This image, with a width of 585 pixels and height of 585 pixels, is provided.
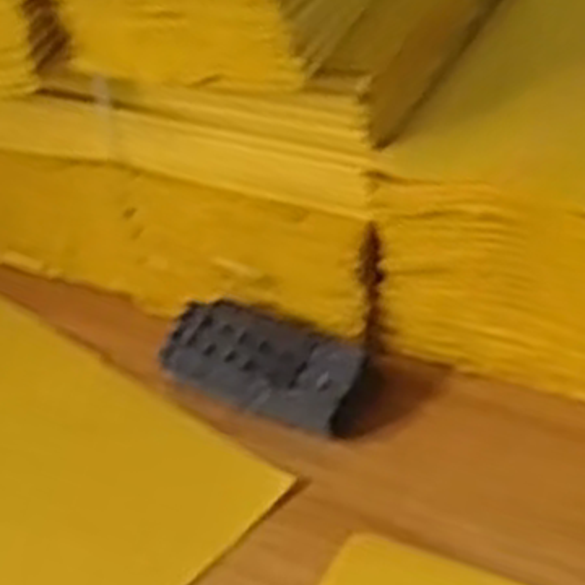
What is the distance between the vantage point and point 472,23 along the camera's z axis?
0.680 metres

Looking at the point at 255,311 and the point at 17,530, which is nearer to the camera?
the point at 17,530

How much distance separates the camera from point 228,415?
645 mm

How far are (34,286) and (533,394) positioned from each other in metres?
0.299

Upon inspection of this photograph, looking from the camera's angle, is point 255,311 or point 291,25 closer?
point 291,25

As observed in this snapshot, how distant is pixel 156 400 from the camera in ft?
2.199

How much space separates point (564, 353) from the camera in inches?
24.39

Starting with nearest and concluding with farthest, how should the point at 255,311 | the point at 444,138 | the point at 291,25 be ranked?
1. the point at 291,25
2. the point at 444,138
3. the point at 255,311

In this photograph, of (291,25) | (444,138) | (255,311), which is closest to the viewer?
(291,25)

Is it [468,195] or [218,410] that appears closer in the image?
[468,195]

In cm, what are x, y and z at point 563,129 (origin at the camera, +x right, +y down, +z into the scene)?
(13.1, -7.9, 60.8)

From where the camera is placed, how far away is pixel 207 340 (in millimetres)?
670

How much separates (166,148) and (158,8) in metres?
0.101

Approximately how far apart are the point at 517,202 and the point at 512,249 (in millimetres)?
26

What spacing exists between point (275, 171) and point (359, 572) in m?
0.197

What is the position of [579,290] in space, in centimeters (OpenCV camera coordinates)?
(13.3, -0.1, 58.5)

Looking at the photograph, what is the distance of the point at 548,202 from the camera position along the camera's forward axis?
22.19 inches

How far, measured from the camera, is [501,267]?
0.595m

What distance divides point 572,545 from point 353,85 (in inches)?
9.14

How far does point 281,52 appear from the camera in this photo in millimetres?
570

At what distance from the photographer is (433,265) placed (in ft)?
2.005

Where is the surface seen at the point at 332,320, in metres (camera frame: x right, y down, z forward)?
(0.021, 0.015, 0.666)

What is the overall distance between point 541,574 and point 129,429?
21.6 centimetres
